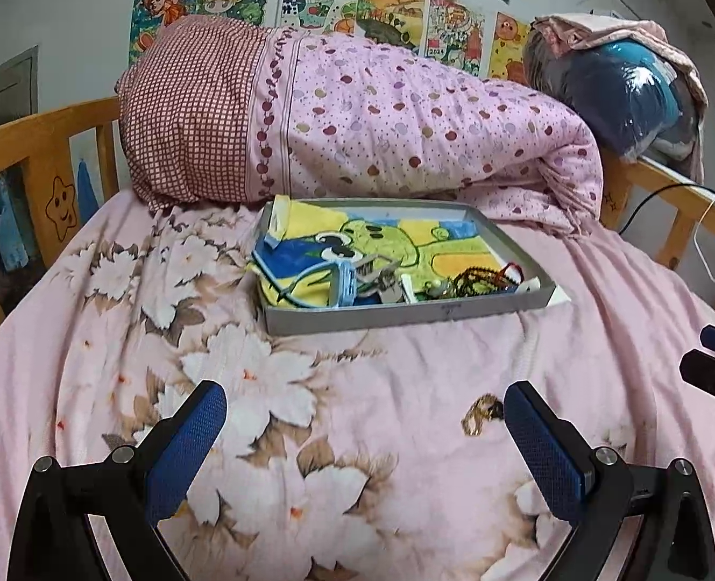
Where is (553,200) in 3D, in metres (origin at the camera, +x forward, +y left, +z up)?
(0.573, -0.402, 0.184)

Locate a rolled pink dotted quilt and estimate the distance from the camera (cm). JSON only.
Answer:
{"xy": [360, 126], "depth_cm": 44.5}

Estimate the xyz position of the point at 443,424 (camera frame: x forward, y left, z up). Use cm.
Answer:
(23.5, -6.6, -10.3)

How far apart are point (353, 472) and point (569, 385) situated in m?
0.226

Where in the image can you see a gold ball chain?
(481, 414)

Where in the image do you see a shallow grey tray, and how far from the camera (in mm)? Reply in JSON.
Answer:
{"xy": [403, 314], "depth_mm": 318}

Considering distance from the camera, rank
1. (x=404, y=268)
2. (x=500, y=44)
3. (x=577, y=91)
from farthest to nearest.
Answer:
(x=500, y=44), (x=577, y=91), (x=404, y=268)

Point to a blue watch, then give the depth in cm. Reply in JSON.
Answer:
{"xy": [341, 285], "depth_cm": 30.8}

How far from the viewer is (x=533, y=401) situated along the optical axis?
0.090 meters

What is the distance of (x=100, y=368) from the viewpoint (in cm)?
21.2

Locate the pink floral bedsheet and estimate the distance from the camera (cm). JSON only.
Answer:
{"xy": [306, 411], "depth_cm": 23.3}

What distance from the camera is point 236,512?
0.522 ft

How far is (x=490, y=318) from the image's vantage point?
34.9 cm

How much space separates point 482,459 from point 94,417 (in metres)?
0.291

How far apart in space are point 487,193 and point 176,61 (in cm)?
62.9

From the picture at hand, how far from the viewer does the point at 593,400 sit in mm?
252

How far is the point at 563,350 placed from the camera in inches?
12.26

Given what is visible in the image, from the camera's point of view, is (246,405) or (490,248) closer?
(246,405)

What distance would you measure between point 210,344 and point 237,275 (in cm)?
11.3

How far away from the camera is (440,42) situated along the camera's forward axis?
3.199ft

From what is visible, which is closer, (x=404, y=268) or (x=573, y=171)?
(x=404, y=268)

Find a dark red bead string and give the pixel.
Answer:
(483, 277)

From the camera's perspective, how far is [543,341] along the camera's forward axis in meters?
0.321
